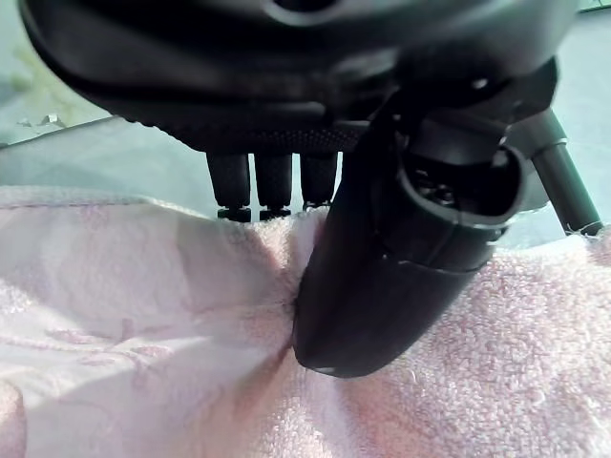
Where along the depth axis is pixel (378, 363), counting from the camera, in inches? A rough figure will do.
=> 3 in
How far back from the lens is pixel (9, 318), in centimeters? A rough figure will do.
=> 12 cm
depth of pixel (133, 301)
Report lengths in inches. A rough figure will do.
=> 4 in
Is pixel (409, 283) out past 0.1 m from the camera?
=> no
